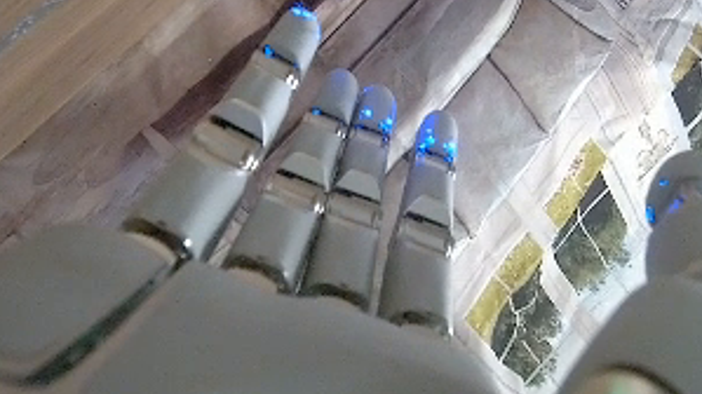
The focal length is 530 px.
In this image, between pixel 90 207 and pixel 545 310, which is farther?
pixel 545 310

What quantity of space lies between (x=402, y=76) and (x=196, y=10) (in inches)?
10.60

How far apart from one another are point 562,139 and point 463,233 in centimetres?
21.3

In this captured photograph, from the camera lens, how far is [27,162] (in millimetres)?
619

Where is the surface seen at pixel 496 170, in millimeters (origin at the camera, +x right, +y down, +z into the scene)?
(205, -36, 725)

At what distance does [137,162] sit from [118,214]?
6.5cm

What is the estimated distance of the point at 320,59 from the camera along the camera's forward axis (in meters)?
0.67

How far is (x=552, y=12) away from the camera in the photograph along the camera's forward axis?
0.78 metres

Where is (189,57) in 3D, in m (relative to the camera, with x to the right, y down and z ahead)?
(-0.195, -0.157, 0.644)

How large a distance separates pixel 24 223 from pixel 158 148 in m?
0.17

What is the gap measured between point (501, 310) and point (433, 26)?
15.07 inches

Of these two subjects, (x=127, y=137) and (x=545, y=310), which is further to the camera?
(x=545, y=310)

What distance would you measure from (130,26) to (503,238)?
526mm

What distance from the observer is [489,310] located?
72.6cm

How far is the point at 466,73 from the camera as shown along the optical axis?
709 mm

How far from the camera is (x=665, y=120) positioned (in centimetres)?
86.9

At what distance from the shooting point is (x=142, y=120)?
2.049 feet

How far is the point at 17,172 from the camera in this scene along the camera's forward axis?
619 millimetres

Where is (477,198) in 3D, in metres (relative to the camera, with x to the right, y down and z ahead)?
(0.176, 0.001, 0.714)

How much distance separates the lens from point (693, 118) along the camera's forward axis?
90.0cm
